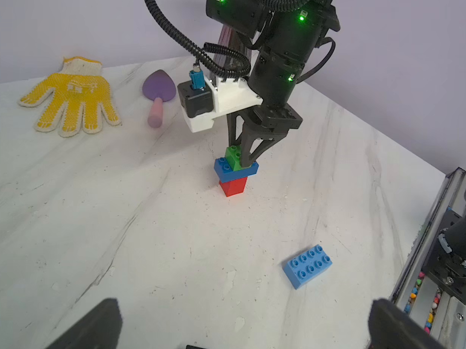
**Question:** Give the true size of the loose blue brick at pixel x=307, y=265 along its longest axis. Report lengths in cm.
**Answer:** about 6.7 cm

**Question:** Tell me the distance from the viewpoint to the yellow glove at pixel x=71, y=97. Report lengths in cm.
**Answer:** about 48.4 cm

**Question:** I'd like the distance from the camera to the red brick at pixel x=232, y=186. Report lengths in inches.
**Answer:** about 16.2 in

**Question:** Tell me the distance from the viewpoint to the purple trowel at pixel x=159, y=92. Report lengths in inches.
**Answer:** about 22.3 in

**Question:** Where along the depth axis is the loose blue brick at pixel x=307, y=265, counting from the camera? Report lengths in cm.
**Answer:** about 35.2 cm

